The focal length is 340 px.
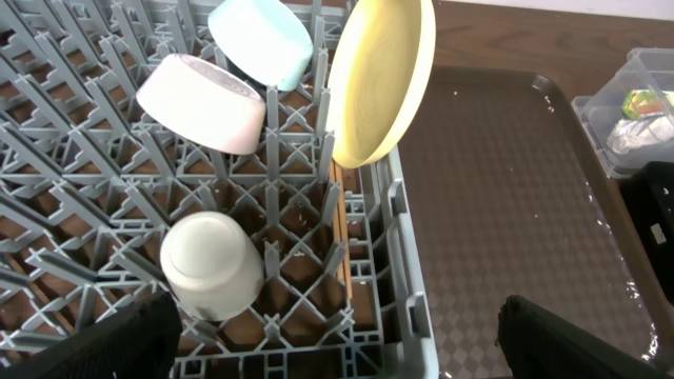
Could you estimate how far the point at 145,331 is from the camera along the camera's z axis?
0.268 feet

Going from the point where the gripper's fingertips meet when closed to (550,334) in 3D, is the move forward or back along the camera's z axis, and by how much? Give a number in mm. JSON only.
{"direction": "back", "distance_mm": 21}

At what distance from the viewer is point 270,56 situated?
0.347 metres

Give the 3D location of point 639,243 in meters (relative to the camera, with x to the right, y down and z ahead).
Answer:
(0.367, 0.066, 0.413)

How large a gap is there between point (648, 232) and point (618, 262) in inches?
2.29

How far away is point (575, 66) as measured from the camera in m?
0.568

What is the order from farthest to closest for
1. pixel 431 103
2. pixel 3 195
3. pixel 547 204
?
pixel 431 103 > pixel 547 204 > pixel 3 195

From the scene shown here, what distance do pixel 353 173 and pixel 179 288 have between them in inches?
9.12

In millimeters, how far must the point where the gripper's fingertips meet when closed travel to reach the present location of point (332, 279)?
249

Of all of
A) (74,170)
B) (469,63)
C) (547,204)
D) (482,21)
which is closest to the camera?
(74,170)

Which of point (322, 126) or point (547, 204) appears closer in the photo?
point (322, 126)

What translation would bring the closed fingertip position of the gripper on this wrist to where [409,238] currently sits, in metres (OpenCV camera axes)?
(0.056, 0.005, 0.175)

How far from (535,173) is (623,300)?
0.565 feet

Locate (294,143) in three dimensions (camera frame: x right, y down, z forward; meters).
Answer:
(-0.054, -0.055, 0.405)

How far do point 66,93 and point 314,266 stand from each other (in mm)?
353

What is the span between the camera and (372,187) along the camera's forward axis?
34.5 centimetres

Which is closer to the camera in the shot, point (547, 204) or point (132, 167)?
point (132, 167)

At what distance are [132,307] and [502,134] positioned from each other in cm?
48.6

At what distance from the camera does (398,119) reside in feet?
0.858

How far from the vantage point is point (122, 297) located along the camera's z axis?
0.985 ft

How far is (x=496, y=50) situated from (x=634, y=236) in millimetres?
336

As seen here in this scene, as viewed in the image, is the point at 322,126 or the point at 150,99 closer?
the point at 150,99

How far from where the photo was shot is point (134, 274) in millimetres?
292

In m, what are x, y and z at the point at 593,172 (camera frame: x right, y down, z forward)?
(0.341, -0.024, 0.456)

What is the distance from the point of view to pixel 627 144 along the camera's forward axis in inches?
17.68

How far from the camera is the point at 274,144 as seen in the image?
31.5 cm

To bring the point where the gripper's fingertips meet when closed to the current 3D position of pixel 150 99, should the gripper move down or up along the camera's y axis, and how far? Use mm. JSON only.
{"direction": "up", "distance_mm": 110}
